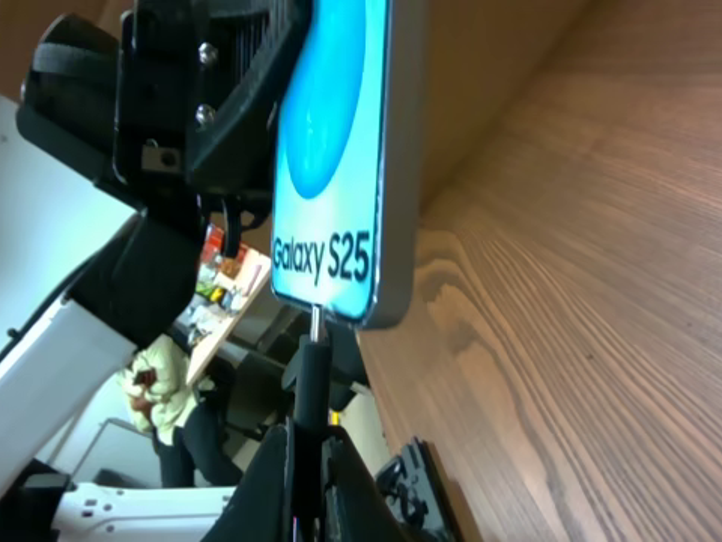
3D dist the surface at [268, 327] to the surface at [285, 408] (metres): 0.48
Euclidean distance the surface at [41, 491] to the surface at [664, 425] (metres): 0.47
spatial distance the surface at [325, 262] to the surface at [56, 213] (metres): 2.39
